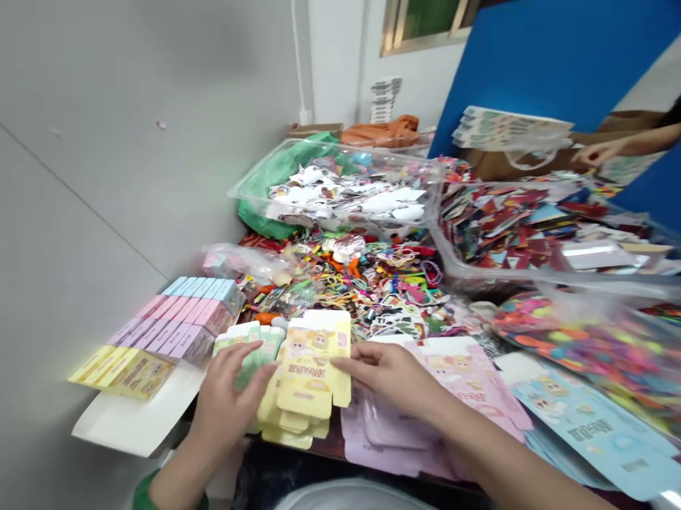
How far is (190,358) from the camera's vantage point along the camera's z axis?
29.4cm

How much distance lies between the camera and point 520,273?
434 mm

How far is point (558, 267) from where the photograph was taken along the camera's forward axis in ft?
1.485

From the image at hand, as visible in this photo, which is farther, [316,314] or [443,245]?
[443,245]

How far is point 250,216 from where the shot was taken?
25.79 inches

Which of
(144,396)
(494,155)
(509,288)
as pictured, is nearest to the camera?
(144,396)

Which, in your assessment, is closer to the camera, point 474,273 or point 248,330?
point 248,330

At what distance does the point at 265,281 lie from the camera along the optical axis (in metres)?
0.495

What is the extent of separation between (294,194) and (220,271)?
0.339 meters

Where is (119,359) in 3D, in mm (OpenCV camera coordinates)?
(-327, 209, 259)

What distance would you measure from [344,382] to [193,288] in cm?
34.9

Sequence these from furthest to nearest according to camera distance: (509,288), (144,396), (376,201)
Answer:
(376,201) → (509,288) → (144,396)

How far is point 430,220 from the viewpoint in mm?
513

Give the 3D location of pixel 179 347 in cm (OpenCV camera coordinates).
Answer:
(-24.3, 18.7, 28.6)

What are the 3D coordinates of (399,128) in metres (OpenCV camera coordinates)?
(0.315, -0.963, 1.424)

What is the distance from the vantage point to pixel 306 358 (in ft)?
0.888

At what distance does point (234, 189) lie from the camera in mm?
497

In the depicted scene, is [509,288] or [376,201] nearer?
[509,288]

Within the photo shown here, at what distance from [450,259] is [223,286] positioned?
0.423 m

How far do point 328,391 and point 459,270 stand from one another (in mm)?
325

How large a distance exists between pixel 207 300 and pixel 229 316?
0.067m

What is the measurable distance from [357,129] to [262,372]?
1863mm

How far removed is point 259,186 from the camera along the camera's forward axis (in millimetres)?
585
